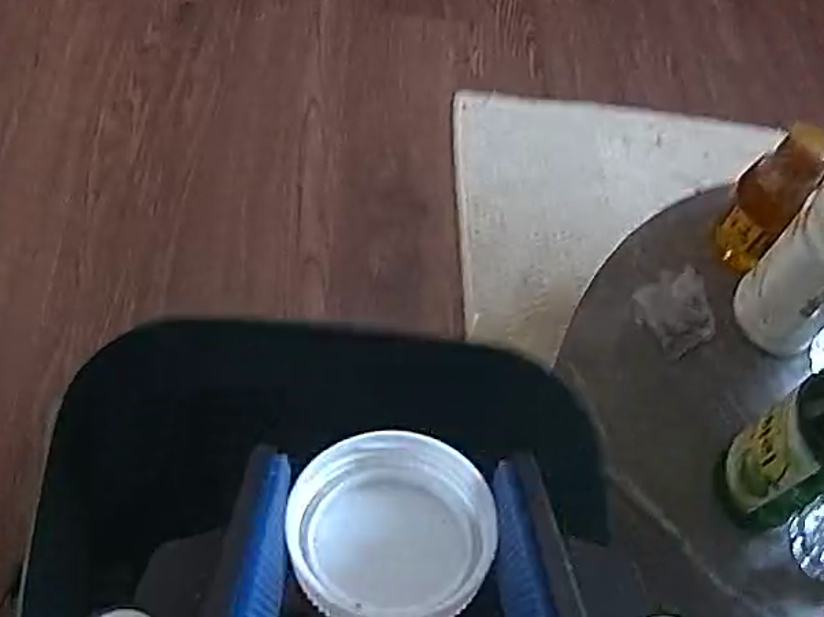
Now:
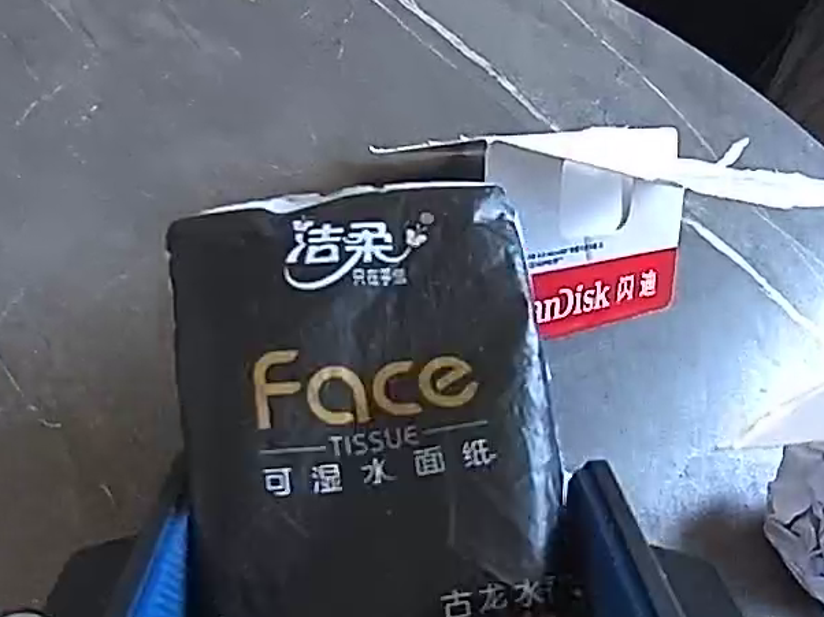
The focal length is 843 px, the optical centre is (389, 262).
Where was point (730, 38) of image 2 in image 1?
out of view
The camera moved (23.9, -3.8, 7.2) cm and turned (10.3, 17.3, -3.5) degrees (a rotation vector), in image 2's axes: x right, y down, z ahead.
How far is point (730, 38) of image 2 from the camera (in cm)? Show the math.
Same point in image 1: out of view, so can't triangulate
Depth ≈ 157.9 cm
